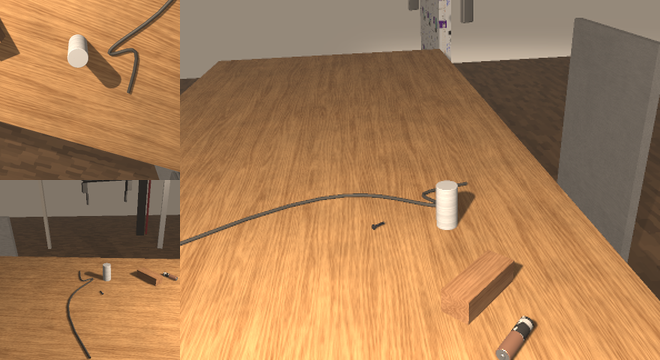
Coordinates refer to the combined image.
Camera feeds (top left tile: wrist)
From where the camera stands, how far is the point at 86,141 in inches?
18.89

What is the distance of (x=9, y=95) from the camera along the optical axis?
423 mm

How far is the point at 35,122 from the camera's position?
453mm

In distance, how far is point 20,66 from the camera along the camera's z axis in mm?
397

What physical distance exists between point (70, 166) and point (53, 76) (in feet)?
4.39

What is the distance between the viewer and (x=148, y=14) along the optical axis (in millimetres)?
367

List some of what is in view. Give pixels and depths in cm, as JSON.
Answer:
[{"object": "cylinder", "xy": [78, 51], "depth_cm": 32.8}]

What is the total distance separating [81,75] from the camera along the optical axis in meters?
0.41

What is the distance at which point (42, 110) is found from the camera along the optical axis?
0.44 m

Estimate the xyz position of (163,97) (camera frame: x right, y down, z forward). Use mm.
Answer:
(124, 13, 438)

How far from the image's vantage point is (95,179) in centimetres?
170.8

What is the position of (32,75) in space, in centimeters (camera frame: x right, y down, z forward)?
(-9.2, -2.3, 40.6)
